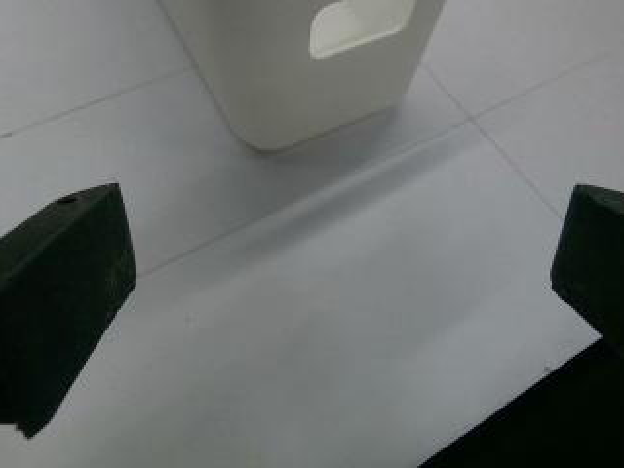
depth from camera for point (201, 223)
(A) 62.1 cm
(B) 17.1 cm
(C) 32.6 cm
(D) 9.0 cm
B
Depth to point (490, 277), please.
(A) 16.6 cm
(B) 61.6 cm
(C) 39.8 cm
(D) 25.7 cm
A
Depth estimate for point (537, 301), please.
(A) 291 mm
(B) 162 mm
B
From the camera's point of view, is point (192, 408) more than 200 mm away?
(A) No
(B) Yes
A
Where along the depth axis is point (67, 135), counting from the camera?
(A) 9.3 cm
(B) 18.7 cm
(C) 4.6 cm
B
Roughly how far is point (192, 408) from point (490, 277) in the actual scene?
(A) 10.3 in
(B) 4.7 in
B
